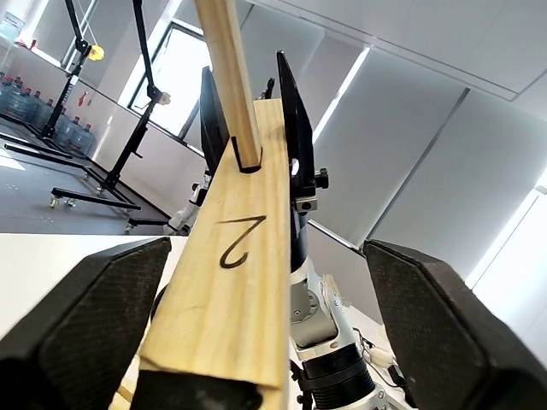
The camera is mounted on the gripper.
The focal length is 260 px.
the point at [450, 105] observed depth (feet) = 7.5
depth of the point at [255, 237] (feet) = 0.3
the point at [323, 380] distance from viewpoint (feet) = 0.9
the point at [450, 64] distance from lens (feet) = 6.7
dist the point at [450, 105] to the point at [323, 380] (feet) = 9.1
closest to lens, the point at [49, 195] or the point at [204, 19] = point at [204, 19]
